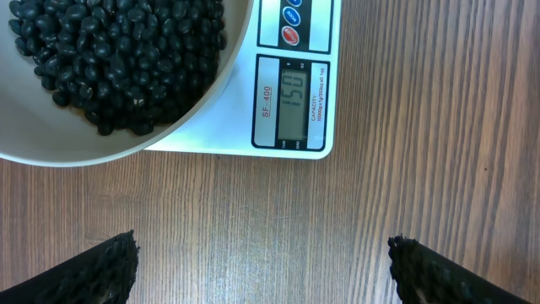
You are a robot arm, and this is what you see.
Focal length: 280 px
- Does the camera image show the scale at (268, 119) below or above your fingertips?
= above
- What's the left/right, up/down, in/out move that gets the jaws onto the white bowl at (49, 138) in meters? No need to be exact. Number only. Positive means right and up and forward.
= [-0.12, 0.02, 0.06]
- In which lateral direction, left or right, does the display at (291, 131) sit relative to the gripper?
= right
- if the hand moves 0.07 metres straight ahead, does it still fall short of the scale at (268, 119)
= yes
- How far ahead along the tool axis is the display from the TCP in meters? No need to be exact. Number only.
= 0.12
